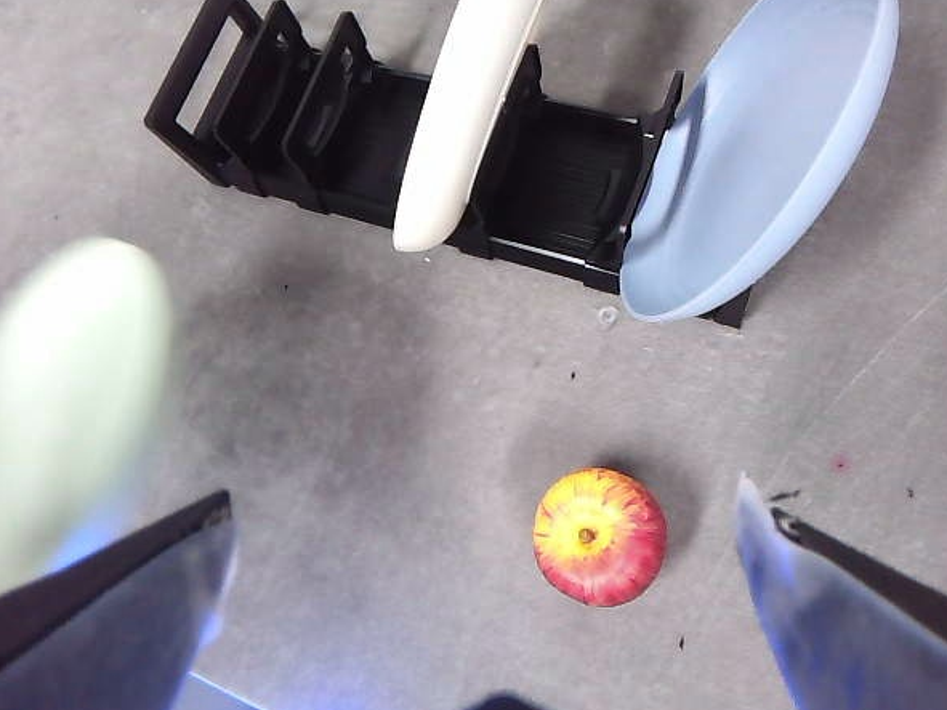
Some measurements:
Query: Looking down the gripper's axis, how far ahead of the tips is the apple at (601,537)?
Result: 19.3 cm along the approach axis.
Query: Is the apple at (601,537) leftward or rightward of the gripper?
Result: Right, no doubt.
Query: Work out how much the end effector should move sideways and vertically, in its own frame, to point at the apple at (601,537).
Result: Go 5.5 cm right and 13.7 cm down.
